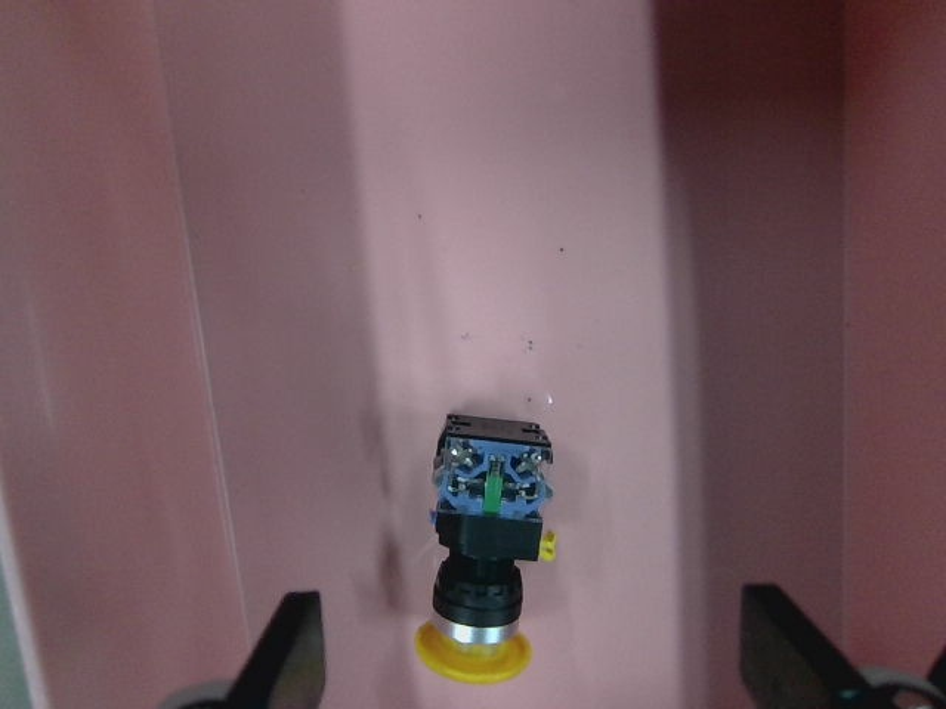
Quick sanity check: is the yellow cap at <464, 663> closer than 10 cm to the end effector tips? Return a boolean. true
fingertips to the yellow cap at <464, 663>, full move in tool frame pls 1.6 cm to the left, then 4.3 cm down, then 4.9 cm forward
